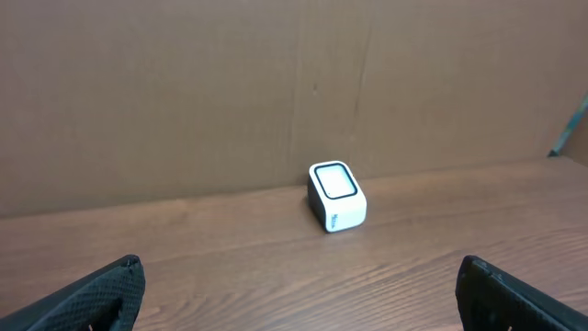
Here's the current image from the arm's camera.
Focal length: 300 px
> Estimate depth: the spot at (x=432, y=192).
72.1 cm.
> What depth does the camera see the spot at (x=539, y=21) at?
64.9 cm.
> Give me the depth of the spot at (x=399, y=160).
75.9 cm.
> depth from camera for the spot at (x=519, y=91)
74.0 cm.
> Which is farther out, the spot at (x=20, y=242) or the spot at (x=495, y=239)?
The spot at (x=495, y=239).
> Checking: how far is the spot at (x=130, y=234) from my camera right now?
54.6 cm.
